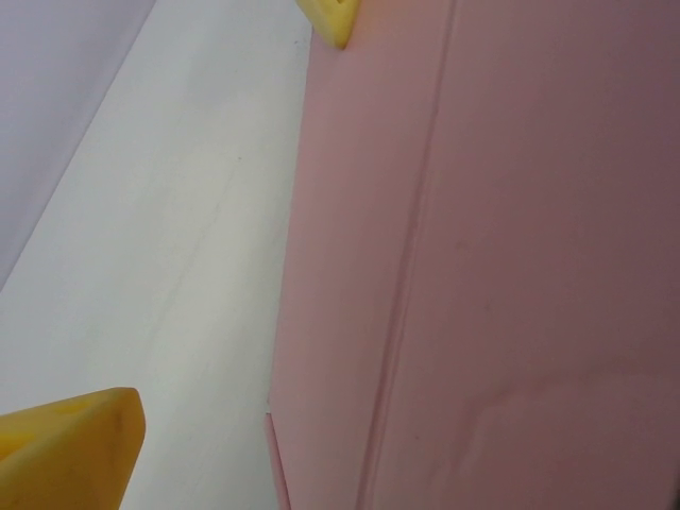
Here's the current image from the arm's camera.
Depth of the spot at pixel (138,138) from the viewer in inches? Use a full sentence. -> The z-distance from the camera to the spot at pixel (138,138) is 16.8 inches.
Please tell me the depth of the spot at pixel (73,69) as seen from the camera. In inches, please. Use a full sentence. -> Along the camera's viewing axis, the spot at pixel (73,69) is 19.6 inches out.
Along the viewing direction, how far away is the spot at pixel (111,52) in inches? Use a full sentence. -> Seen from the camera, the spot at pixel (111,52) lies at a depth of 20.6 inches.
